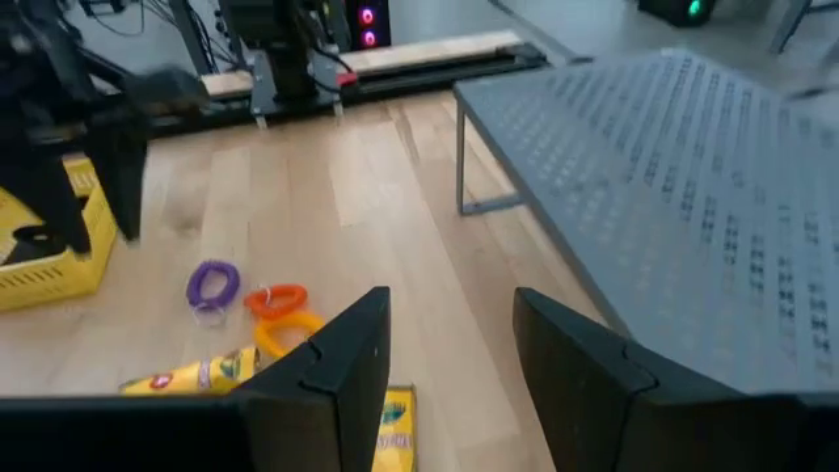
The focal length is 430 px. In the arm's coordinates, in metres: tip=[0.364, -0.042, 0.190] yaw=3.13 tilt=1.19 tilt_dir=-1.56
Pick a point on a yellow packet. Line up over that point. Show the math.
Yellow packet: pixel (214, 375)
Going straight down, the gripper lands: below the image
Gap right in the image ~ -0.165 m
Gap up in the image ~ 0.083 m
Image right, in the arm's axes = (cos(yaw), sin(yaw)) = (cos(3.13), sin(3.13)) = (-1.000, 0.012)
Image up, in the arm's axes = (-sin(yaw), cos(yaw)) = (-0.012, -1.000)
Move = gap right * image right + gap up * image up = -0.165 * (-1.000, 0.012) + 0.083 * (-0.012, -1.000) = (0.164, -0.085) m
Goal = tip + move = (0.364, -0.042) + (0.164, -0.085) = (0.528, -0.127) m
Length of the move = sqrt(0.164**2 + (-0.085)**2) = 0.185 m
Already lined up (within 0.02 m)? 0.185 >= 0.02, so no
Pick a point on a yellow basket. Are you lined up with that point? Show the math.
Yellow basket: pixel (62, 275)
Going straight down, the gripper lands: below the image
Gap right in the image ~ -0.325 m
Gap up in the image ~ 0.171 m
Image right, in the arm's axes = (cos(yaw), sin(yaw)) = (cos(3.13), sin(3.13)) = (-1.000, 0.012)
Image up, in the arm's axes = (-sin(yaw), cos(yaw)) = (-0.012, -1.000)
Move = gap right * image right + gap up * image up = -0.325 * (-1.000, 0.012) + 0.171 * (-0.012, -1.000) = (0.323, -0.175) m
Goal = tip + move = (0.364, -0.042) + (0.323, -0.175) = (0.687, -0.217) m
Length of the move = sqrt(0.323**2 + (-0.175)**2) = 0.367 m
Lined up (within 0.02 m)? 0.367 >= 0.02, so no
